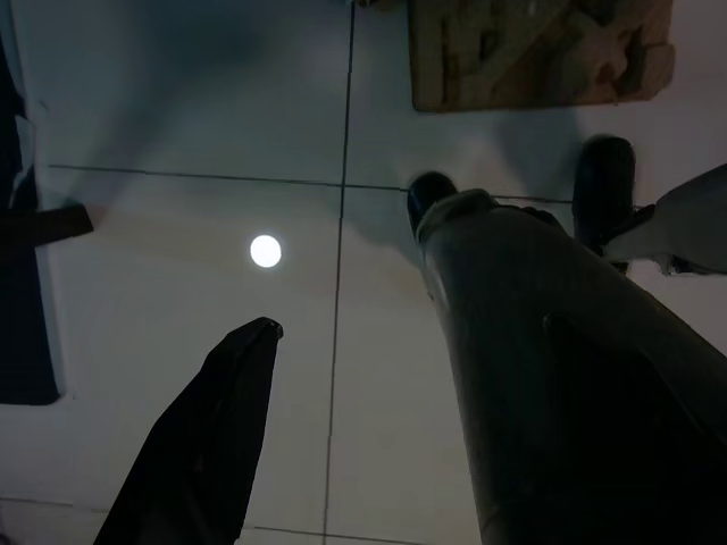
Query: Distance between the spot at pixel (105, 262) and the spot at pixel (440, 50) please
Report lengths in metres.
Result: I'd say 0.505 metres.
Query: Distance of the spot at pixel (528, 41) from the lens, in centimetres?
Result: Its depth is about 48.7 centimetres.
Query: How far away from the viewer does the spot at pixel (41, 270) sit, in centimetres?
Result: It's 62.6 centimetres away.
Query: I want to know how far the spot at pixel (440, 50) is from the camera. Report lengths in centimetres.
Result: The depth is 50.3 centimetres.
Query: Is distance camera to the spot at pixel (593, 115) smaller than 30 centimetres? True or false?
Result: false
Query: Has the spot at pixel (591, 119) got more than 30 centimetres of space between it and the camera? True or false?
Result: true
